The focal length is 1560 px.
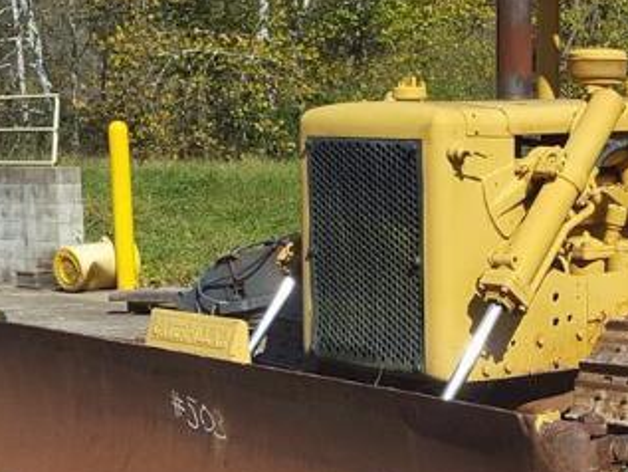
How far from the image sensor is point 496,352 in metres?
5.44

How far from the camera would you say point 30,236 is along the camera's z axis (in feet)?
48.9

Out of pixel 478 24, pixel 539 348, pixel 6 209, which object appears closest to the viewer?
pixel 539 348

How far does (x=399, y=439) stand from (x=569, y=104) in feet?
5.35

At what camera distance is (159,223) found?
16.4 meters

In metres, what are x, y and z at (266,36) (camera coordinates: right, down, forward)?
(-0.71, -3.08, 24.44)

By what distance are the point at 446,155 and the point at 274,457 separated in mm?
1177

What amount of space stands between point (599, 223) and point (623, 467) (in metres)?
1.25

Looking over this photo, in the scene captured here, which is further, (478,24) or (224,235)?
(478,24)

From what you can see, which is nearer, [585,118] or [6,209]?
[585,118]

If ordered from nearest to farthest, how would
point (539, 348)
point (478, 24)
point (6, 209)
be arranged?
point (539, 348)
point (6, 209)
point (478, 24)

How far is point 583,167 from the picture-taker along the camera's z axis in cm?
541

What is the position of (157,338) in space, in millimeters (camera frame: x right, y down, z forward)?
(-597, 396, 6176)

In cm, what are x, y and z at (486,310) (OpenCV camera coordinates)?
(59, 26, 532)

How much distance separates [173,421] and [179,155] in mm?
18992

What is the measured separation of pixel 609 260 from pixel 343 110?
1128 mm

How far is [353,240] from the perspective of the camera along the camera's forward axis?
5741mm

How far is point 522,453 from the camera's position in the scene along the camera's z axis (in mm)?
4421

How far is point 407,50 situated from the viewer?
24.3 meters

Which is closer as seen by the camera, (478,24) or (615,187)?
(615,187)

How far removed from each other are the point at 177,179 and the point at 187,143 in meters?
6.08

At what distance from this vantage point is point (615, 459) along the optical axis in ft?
14.8

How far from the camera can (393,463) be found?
4.88 metres
